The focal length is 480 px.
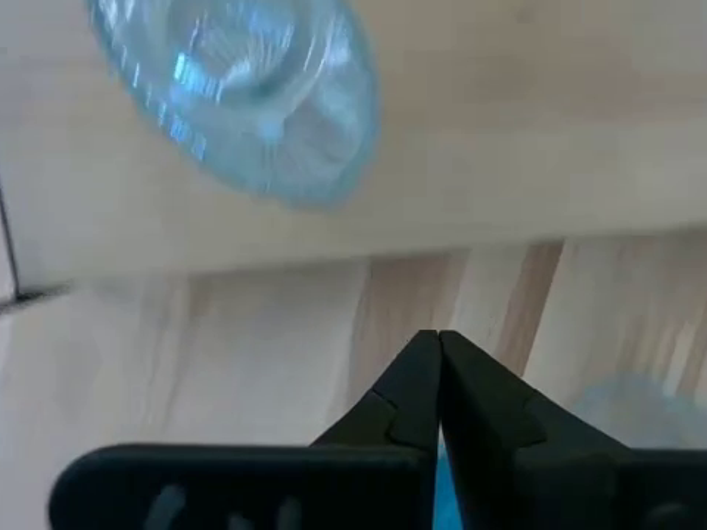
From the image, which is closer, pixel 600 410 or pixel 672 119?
pixel 672 119

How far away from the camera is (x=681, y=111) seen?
0.172 metres

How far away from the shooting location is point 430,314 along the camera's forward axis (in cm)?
21.9

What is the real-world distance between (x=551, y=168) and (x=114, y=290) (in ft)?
0.598

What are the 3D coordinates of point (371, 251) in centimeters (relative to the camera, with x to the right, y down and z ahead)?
(0.7, -0.5, 17.0)

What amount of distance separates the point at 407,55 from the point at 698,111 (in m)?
0.117

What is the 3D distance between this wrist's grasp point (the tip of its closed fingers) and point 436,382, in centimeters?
3.2

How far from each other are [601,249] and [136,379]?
221mm

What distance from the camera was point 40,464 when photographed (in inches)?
8.41

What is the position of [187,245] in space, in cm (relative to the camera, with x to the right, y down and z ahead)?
(-5.4, -0.7, 16.4)

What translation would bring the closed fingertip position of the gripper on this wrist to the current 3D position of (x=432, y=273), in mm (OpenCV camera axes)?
(16, -16, 109)

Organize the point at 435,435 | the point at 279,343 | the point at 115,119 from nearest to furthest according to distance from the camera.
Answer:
the point at 435,435
the point at 115,119
the point at 279,343

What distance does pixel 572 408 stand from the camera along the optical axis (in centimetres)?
23.2

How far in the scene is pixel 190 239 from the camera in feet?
0.537

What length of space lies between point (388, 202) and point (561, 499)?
132 millimetres

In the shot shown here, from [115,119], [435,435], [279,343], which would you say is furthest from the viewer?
[279,343]

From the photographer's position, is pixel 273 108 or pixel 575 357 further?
pixel 575 357

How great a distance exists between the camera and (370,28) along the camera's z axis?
0.160 meters

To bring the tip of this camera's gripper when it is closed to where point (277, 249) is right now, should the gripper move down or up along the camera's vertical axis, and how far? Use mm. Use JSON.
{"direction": "up", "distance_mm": 25}

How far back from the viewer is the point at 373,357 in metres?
0.220

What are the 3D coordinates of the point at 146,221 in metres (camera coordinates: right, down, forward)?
(-0.067, -0.014, 0.162)

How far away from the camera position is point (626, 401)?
23.3 cm

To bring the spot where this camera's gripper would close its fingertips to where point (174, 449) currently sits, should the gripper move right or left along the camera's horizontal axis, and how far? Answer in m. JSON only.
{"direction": "left", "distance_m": 0.034}

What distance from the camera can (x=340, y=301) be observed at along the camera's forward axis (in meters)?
0.215

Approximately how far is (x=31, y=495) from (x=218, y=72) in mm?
194

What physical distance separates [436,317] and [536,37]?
12.2 centimetres

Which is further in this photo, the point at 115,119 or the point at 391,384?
the point at 115,119
